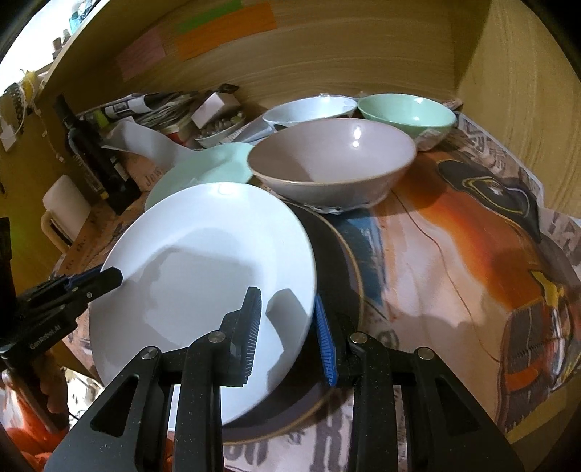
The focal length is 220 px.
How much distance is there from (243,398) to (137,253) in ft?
0.555

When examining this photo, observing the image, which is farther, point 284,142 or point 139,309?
point 284,142

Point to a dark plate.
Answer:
(338, 261)

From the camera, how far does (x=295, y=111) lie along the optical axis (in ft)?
1.138

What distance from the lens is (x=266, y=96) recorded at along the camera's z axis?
0.371 m

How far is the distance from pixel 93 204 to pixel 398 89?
651mm

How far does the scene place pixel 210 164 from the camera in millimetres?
343

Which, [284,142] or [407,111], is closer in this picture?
[284,142]

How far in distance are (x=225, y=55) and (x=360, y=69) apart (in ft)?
0.828

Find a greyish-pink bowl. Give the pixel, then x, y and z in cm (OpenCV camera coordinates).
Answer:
[334,163], at (5.9, -9.0, 24.7)

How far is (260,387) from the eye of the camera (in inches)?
3.62

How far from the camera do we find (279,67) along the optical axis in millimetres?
321

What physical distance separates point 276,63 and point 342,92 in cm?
13.5

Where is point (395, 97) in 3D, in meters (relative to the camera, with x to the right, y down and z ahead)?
(0.184, -0.237, 0.282)

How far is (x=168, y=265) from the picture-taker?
18.2 centimetres

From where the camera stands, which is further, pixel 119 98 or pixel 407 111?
pixel 119 98

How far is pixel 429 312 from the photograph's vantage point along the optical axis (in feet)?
0.376

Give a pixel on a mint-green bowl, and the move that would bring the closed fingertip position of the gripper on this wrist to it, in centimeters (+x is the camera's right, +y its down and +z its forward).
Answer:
(407, 113), offset (20.0, -24.5, 15.3)

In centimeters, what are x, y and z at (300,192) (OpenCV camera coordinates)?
(1.1, -3.4, 15.6)

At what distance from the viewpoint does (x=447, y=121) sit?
0.216 meters
